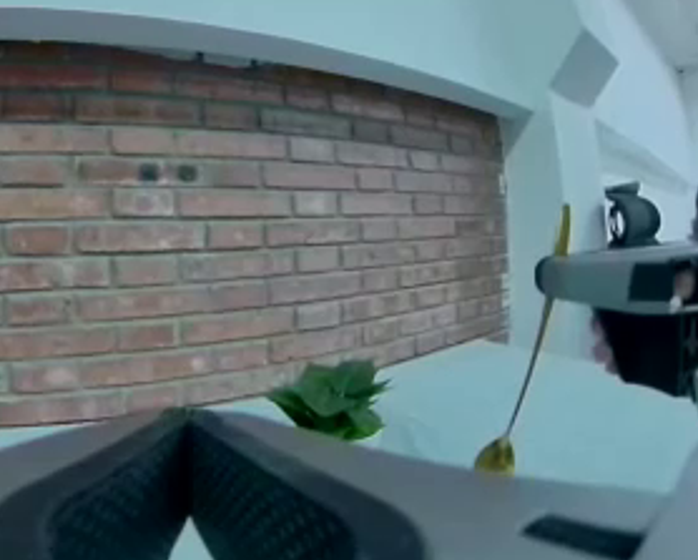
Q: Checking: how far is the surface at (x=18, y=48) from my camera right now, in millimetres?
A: 385 mm
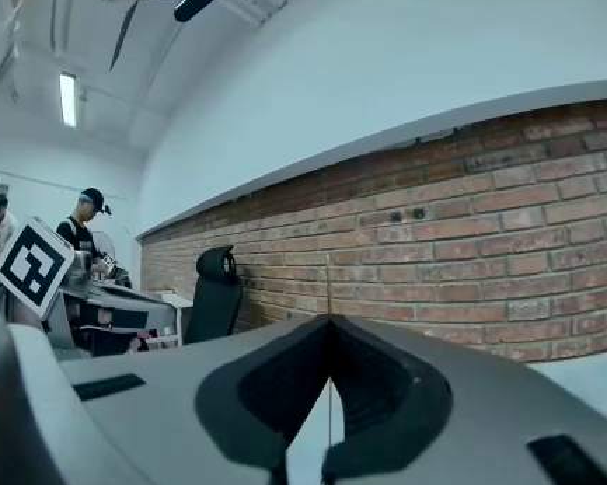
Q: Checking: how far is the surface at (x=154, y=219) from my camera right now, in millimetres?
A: 2107 mm
